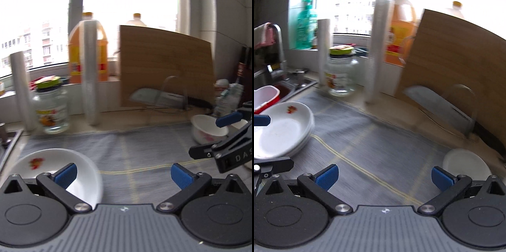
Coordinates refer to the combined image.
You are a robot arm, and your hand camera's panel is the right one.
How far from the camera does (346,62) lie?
1.301ft

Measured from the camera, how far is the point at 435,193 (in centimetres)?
23.0

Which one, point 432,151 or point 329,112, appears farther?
point 329,112

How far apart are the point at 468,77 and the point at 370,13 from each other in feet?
1.63

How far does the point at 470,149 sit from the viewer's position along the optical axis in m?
0.32

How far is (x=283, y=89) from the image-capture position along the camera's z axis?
0.49 meters

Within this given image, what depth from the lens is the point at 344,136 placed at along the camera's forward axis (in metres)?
0.32

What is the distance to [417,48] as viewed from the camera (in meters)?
0.30

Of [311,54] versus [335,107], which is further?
[311,54]

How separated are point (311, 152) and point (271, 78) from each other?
1.655 feet

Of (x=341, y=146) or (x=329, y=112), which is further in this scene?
(x=329, y=112)

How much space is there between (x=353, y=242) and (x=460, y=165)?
27.4cm

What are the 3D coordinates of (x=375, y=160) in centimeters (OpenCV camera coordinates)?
(-0.9, 6.8, 27.8)

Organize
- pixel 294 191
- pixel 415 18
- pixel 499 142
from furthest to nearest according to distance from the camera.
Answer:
1. pixel 415 18
2. pixel 499 142
3. pixel 294 191

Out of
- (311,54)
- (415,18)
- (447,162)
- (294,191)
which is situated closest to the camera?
(294,191)

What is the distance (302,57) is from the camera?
1.970 feet

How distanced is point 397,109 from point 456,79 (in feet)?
0.63

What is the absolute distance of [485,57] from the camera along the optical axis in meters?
0.23

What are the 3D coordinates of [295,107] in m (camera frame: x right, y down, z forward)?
(-0.219, -0.051, 0.327)

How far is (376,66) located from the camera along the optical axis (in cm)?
36.3

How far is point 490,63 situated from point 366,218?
361mm

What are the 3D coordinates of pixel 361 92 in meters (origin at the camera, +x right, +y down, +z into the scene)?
(-0.064, -0.115, 0.481)

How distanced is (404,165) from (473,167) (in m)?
0.14
